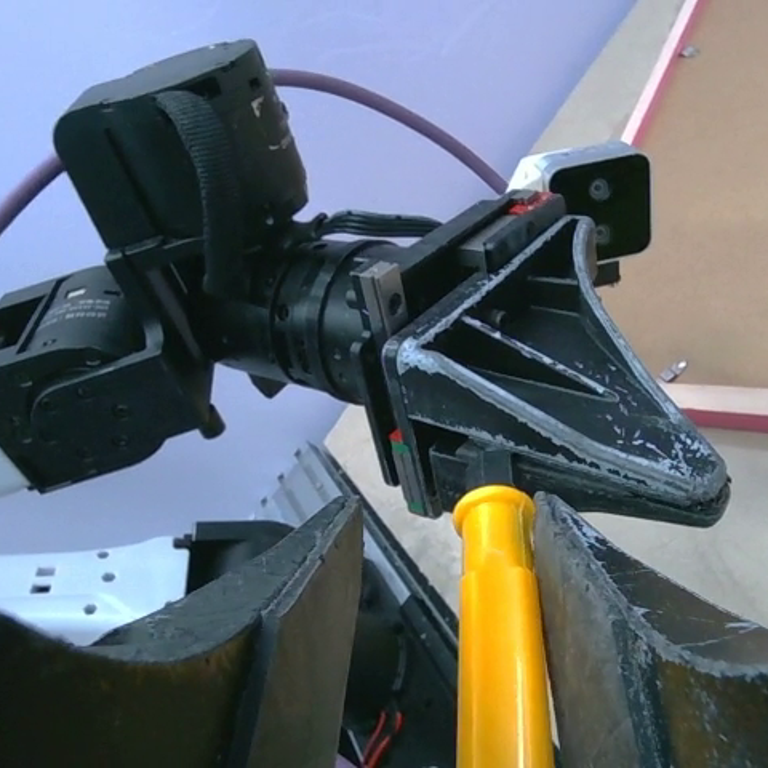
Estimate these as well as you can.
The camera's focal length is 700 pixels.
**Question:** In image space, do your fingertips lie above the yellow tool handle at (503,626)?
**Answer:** Yes

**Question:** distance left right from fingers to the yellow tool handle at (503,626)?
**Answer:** Right: 0.011 m

